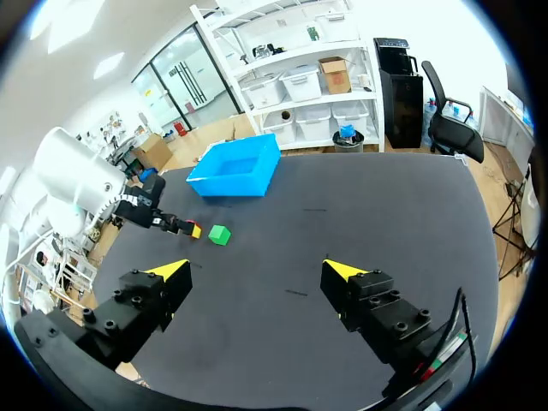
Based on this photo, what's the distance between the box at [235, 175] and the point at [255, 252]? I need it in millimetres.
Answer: about 169 millimetres
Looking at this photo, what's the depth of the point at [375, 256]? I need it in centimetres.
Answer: about 23.1 centimetres
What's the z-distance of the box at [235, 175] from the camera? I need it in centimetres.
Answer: about 39.2 centimetres
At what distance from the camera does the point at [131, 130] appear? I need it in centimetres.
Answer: about 345.8 centimetres
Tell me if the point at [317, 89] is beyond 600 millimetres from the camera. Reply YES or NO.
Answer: YES
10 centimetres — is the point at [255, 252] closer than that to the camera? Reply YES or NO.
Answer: NO
